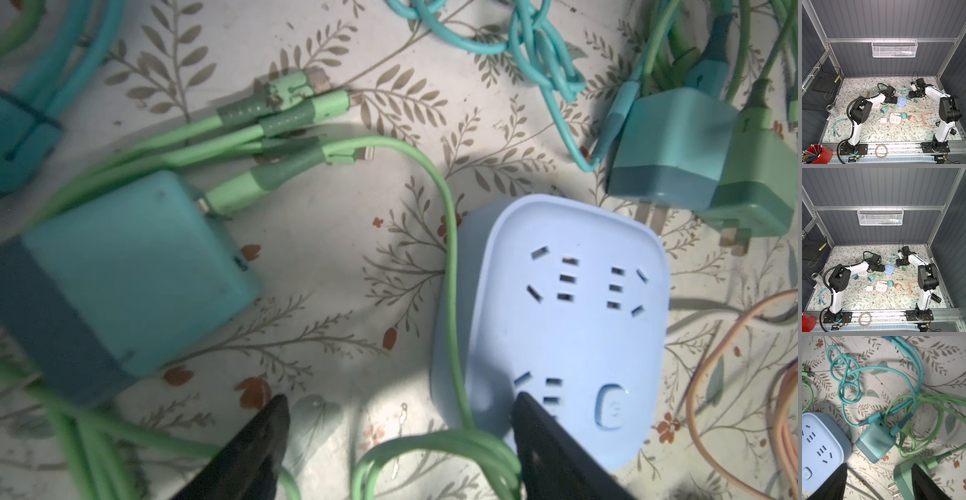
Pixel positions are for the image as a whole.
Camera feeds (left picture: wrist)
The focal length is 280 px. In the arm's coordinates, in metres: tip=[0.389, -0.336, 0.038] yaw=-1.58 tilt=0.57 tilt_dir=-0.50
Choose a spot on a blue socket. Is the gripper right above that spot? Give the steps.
Blue socket: at (561, 324)
Going straight down, the gripper lands at: (381, 385)
Gap right in the picture ≈ 0.061 m
Gap up in the picture ≈ 0.026 m
Picture right, in the arm's axes = (cos(yaw), sin(yaw)) = (cos(-1.58), sin(-1.58)) = (-0.009, -1.000)
Picture up, in the arm's axes = (-sin(yaw), cos(yaw)) = (1.000, -0.009)
Move = gap right * picture right + gap up * picture up = 0.061 * (-0.009, -1.000) + 0.026 * (1.000, -0.009) = (0.025, -0.061) m
Goal = tip + move = (0.389, -0.336) + (0.025, -0.061) = (0.414, -0.397) m
Length of the move = sqrt(0.025^2 + (-0.061)^2) = 0.066 m
Lined up (within 0.02 m)? 0.066 >= 0.02, so no
